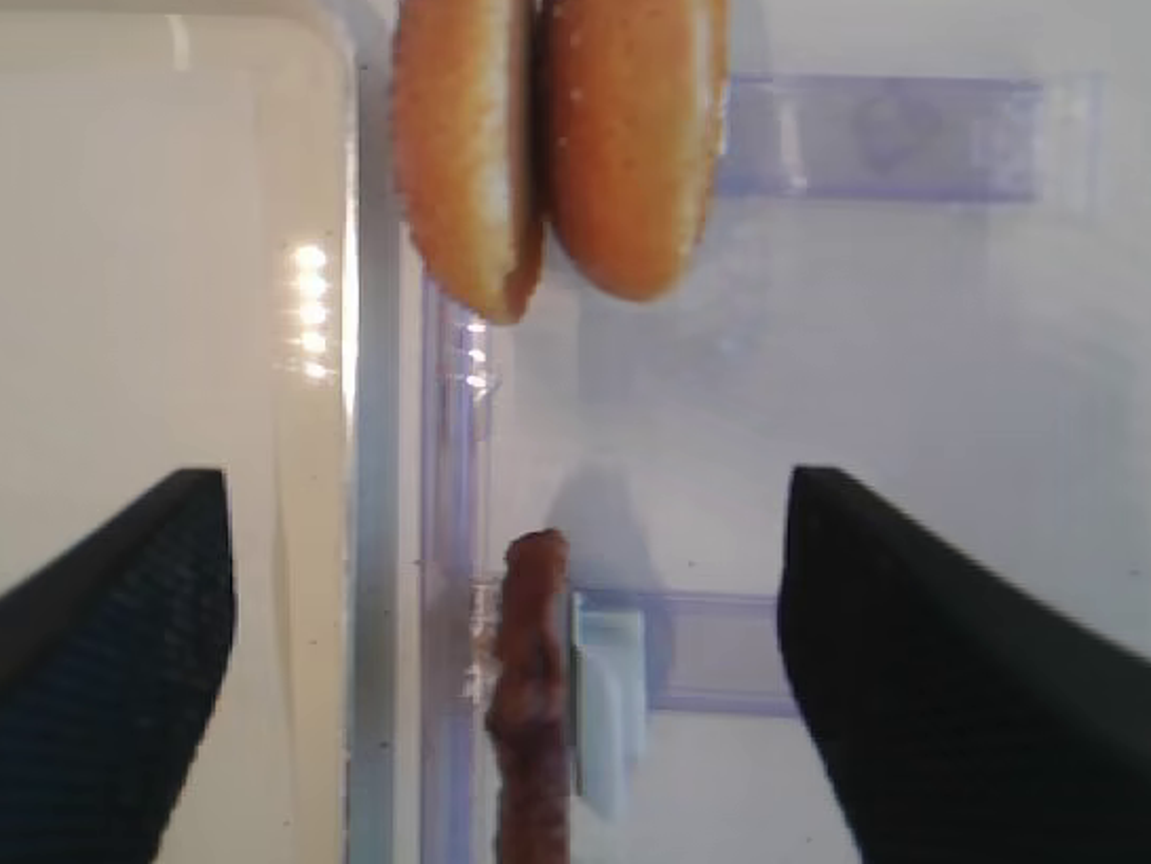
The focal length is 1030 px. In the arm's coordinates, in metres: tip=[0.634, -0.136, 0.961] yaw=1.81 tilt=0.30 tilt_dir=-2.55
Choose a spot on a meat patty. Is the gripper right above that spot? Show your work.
Meat patty: pixel (529, 698)
Going straight down, the gripper lands at: (563, 351)
Error right in the image ≈ -0.002 m
Error up in the image ≈ -0.060 m
Image right, in the arm's axes = (cos(yaw), sin(yaw)) = (cos(1.81), sin(1.81)) = (-0.237, 0.972)
Image up, in the arm's axes = (-sin(yaw), cos(yaw)) = (-0.972, -0.237)
Move = error right × image right + error up × image up = -0.002 × (-0.237, 0.972) + (-0.060) × (-0.972, -0.237) = (0.059, 0.012) m
Target = tip + move = (0.634, -0.136) + (0.059, 0.012) = (0.693, -0.124) m
Distance to move = √(0.059² + 0.012²) = 0.060 m
Lined up (within 0.02 m)? 0.060 ≥ 0.02, so no
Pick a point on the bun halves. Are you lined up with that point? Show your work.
Bun halves: pixel (556, 87)
Going straight down, the gripper lands at: (563, 351)
Error right in the image ≈ 0.000 m
Error up in the image ≈ 0.065 m
Image right, in the arm's axes = (cos(yaw), sin(yaw)) = (cos(1.81), sin(1.81)) = (-0.237, 0.972)
Image up, in the arm's axes = (-sin(yaw), cos(yaw)) = (-0.972, -0.237)
Move = error right × image right + error up × image up = 0.000 × (-0.237, 0.972) + 0.065 × (-0.972, -0.237) = (-0.063, -0.015) m
Target = tip + move = (0.634, -0.136) + (-0.063, -0.015) = (0.571, -0.151) m
Distance to move = √((-0.063)² + (-0.015)²) = 0.065 m
Lined up (within 0.02 m)? 0.065 ≥ 0.02, so no
